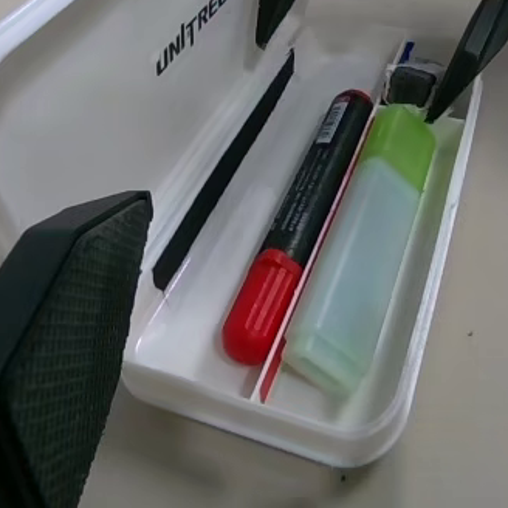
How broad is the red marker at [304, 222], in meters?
The true width of the red marker at [304, 222] is 0.015 m.
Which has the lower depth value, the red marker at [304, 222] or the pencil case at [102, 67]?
Between the red marker at [304, 222] and the pencil case at [102, 67], the one that comes first in depth is the pencil case.
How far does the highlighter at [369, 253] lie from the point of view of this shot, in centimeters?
The estimated depth of the highlighter at [369, 253] from the camera is 19.3 cm.
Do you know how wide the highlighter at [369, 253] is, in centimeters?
A gripper closing on the highlighter at [369, 253] needs an opening of about 2.5 cm.
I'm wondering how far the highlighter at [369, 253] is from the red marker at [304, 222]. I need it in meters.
The highlighter at [369, 253] lies at a distance from the red marker at [304, 222] of about 0.024 m.
